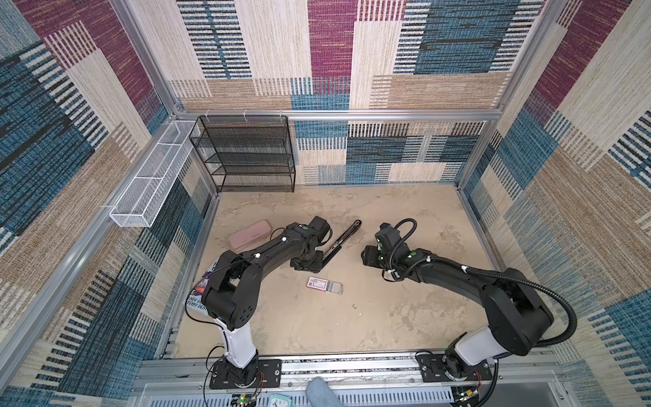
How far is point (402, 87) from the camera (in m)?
0.925
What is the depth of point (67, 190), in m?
0.559
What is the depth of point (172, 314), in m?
0.904
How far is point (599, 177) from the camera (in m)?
0.632
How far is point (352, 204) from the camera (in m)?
1.176
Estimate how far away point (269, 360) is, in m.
0.763
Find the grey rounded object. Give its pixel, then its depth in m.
(319, 393), 0.688 m
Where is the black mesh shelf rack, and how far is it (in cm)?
(242, 153), 112.5 cm
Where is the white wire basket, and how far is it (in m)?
(141, 203), 0.718 m
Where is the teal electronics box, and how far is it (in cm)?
(278, 400), 68.6 cm
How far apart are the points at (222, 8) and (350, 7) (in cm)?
35.8
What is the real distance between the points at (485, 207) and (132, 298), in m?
1.321
